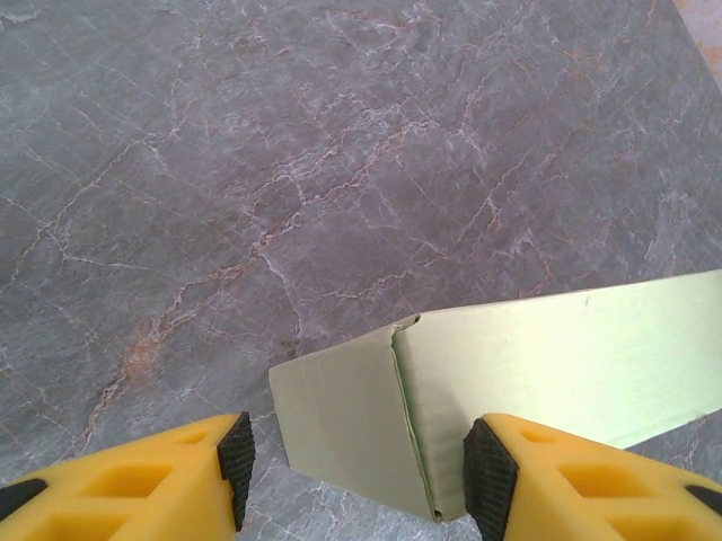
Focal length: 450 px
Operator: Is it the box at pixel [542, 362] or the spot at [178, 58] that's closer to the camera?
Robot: The box at pixel [542, 362], it seems.
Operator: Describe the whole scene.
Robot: A pale greenish-cream box lies on a dark grey surface with light and rusty veins. Two yellow gripper fingers with black ridged pads reach in from the bottom of the view. A small patch of a lighter, pinkish surface shows in the top right corner.
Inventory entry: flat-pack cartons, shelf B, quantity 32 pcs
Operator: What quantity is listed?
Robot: 32 pcs
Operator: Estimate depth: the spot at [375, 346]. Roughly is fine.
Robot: Close to 10 cm.
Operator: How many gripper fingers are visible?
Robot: There are two gripper fingers visible.
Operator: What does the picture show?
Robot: A gripper with yellow fingers is positioned at a pale, long box on a dark grey marbled surface.
